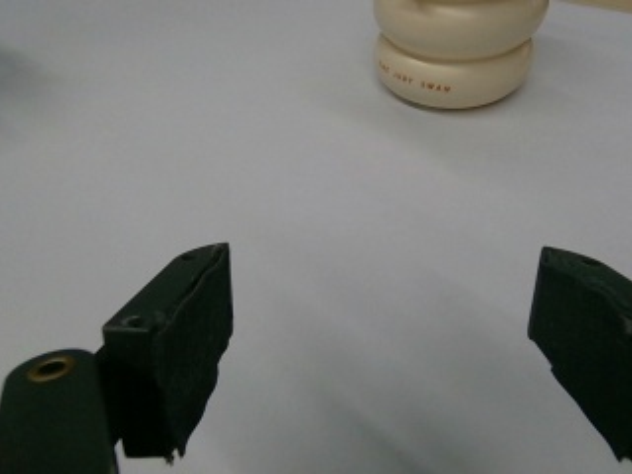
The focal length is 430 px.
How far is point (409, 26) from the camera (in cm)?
23.8
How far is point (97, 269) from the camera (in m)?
0.208
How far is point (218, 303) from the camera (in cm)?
8.6
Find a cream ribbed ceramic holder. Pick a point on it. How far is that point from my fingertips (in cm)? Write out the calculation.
Where the fingertips would meet: at (373, 262), depth: about 11.2 cm
Cream ribbed ceramic holder: at (455, 44), depth: about 23.4 cm
Ahead = object depth - fingertip depth = 23.4 - 11.2 = 12.2 cm
Right of the fingertips: about 5.4 cm
Down from the fingertips: about -11.2 cm
Straight-line distance = sqrt(ahead^2 + right^2 + down^2) = sqrt(12.2^2 + 5.4^2 + (-11.2)^2) = 17.4 cm
